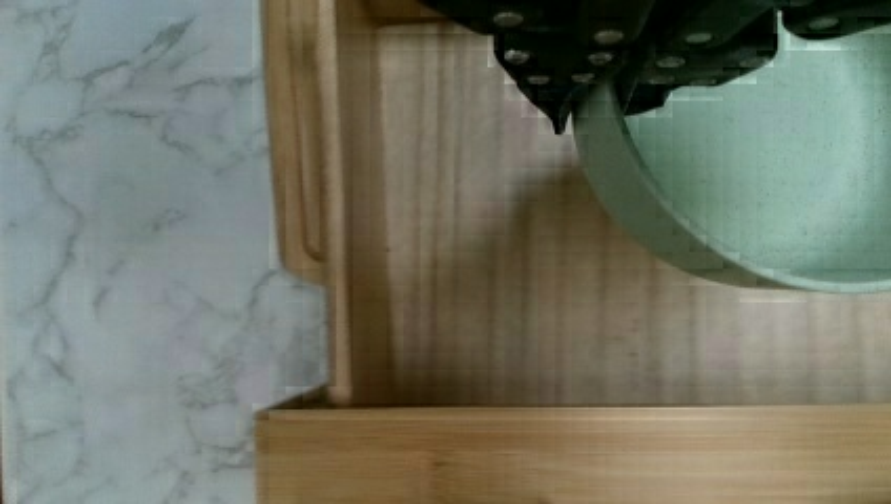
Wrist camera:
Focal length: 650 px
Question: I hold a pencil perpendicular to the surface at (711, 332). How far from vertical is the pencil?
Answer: Approx. 1°.

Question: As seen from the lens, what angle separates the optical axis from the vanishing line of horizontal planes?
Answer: Approx. 82°.

